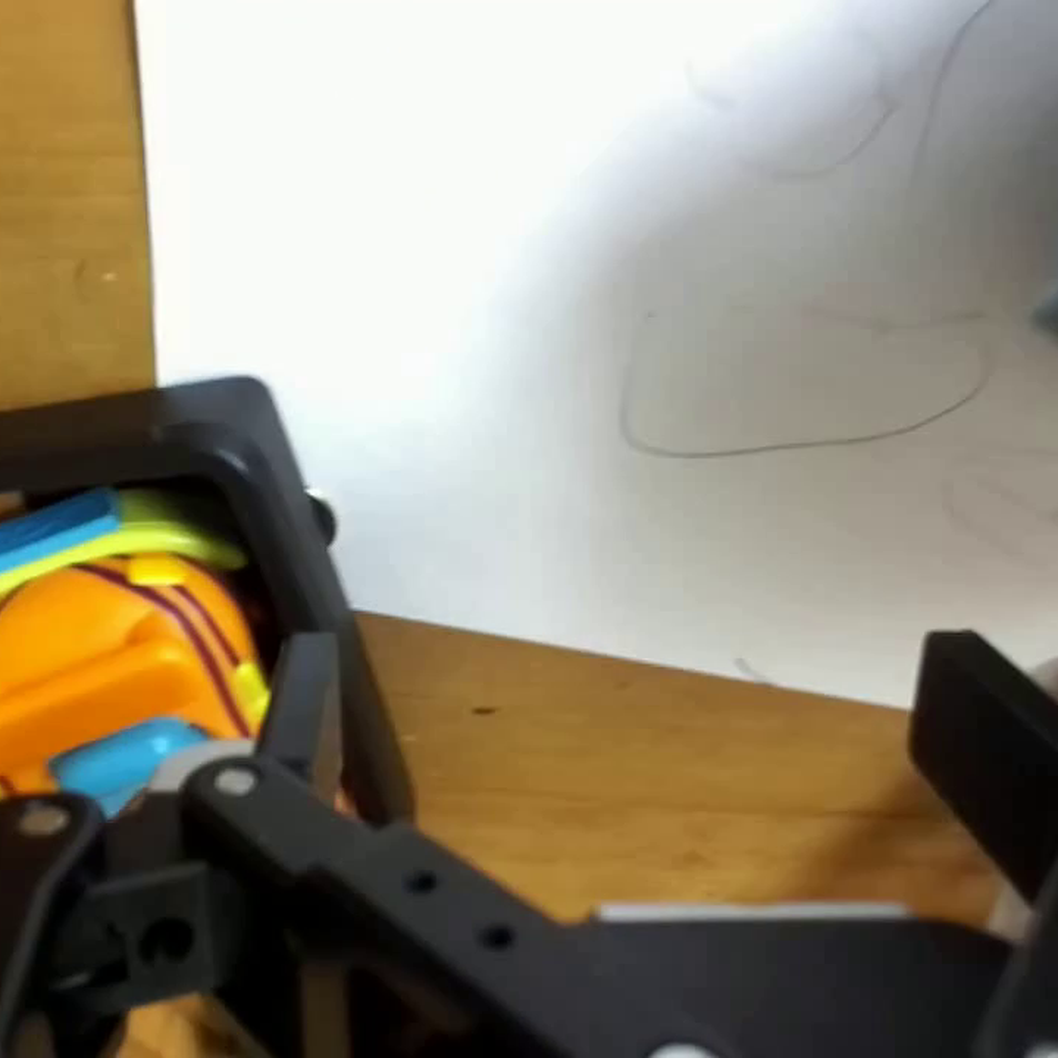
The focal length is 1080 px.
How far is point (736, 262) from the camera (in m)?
0.205
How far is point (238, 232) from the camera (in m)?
0.216
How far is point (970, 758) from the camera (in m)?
0.145
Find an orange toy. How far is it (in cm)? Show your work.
Position in the image: (108, 648)
Edges: (61, 567), (105, 735)
Size in the image = √((105 - 61)² + (735 - 567)²) = 174 px
Physical size ≈ 3.3 cm
Depth = focal length · physical size / size in the image = 1080 · 3.3 / 174 = 20.5 cm
